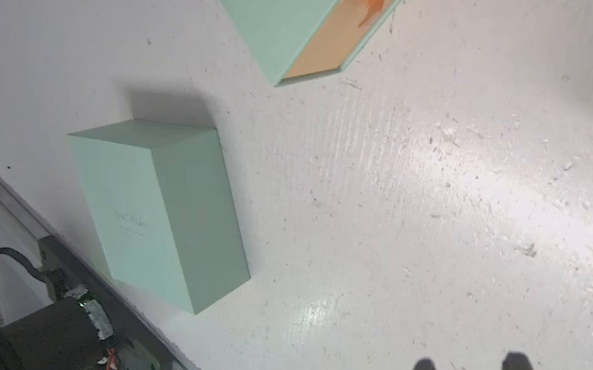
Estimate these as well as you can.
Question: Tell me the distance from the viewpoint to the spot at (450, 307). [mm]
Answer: About 180 millimeters

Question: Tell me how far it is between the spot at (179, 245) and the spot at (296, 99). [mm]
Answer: About 103 millimeters

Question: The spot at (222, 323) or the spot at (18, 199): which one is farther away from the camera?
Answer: The spot at (18, 199)

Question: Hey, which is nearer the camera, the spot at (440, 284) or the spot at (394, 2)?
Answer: The spot at (394, 2)

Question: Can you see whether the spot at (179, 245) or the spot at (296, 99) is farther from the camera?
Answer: The spot at (179, 245)

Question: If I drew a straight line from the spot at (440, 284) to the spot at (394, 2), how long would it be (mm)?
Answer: About 110 millimeters

